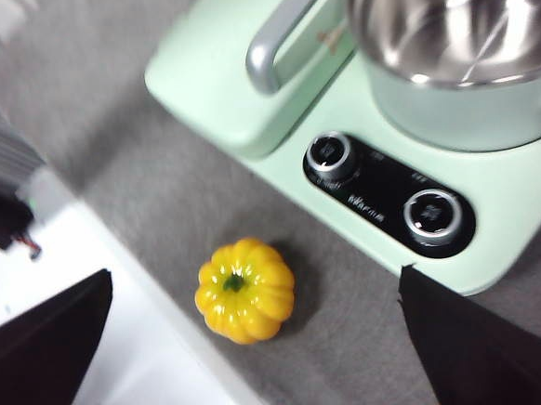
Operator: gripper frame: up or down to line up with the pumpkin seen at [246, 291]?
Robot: down
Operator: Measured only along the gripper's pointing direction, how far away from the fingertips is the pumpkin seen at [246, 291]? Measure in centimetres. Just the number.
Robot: 16.3
